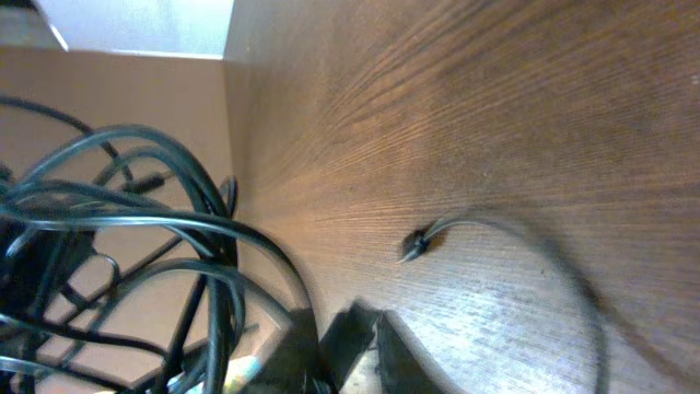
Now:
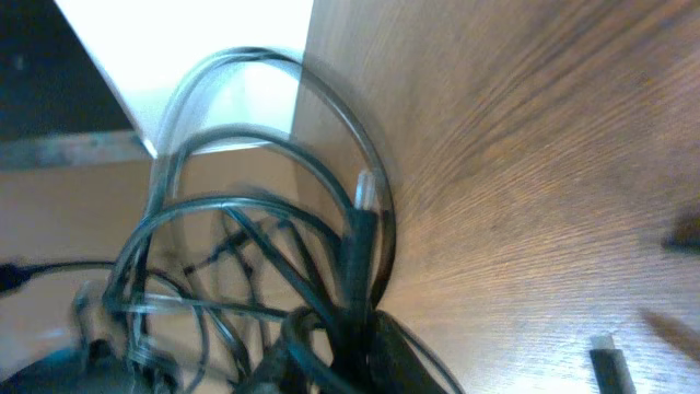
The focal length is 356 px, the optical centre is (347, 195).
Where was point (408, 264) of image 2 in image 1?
[300, 204]
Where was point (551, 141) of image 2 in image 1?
[387, 133]
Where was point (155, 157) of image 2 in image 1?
[66, 48]
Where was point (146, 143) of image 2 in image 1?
[53, 30]
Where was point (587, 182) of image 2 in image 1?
[399, 171]
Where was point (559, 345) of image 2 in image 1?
[373, 282]
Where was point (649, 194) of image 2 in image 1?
[424, 189]
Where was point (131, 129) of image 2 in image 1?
[35, 10]
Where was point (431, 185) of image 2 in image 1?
[319, 142]
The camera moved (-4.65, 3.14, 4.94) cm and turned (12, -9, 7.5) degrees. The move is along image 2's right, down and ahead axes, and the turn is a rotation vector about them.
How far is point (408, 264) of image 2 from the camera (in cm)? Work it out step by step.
Match in image 1: (300, 204)
Lens distortion: small
Corrected for the turn = (300, 204) rotated by (-12, 9, -7.5) degrees = (362, 282)
Parallax in x = 362 - 408 = -46 px
Pixels from centre = 362 - 347 = 15 px
Depth = (focal length · move right - pixels from centre · move ahead) / parallax = (356 · (-4.65) - 15 · 4.94) / (-46) = (-1655.4 - 74.1) / (-46) = -1729.5 / (-46) = 37.6 cm
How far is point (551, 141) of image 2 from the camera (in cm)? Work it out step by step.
Match in image 1: (387, 133)
Lens distortion: small
Corrected for the turn = (387, 133) rotated by (-12, 9, -7.5) degrees = (440, 199)
Parallax in x = 440 - 551 = -111 px
Pixels from centre = 440 - 347 = 93 px
Depth = (focal length · move right - pixels from centre · move ahead) / parallax = (356 · (-4.65) - 93 · 4.94) / (-111) = (-1655.4 - 459.42) / (-111) = -2114.82 / (-111) = 19.1 cm
